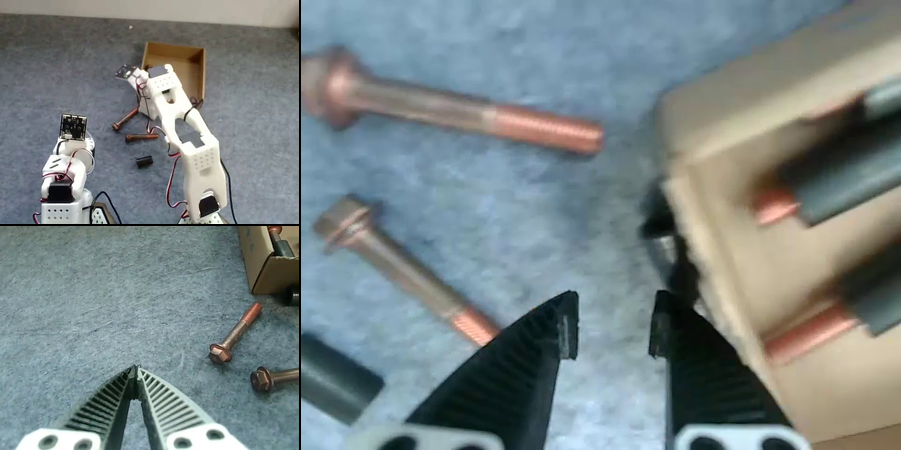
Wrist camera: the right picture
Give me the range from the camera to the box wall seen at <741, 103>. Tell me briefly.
Approximately 7.2 cm.
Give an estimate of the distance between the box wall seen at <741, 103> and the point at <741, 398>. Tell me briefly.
It's about 5.7 cm.
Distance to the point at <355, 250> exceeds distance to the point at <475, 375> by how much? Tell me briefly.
3.2 cm behind.
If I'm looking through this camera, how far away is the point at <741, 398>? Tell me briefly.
That's 8.4 cm.
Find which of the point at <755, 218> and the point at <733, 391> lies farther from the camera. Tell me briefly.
It would be the point at <755, 218>.
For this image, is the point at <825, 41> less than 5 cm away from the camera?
nope
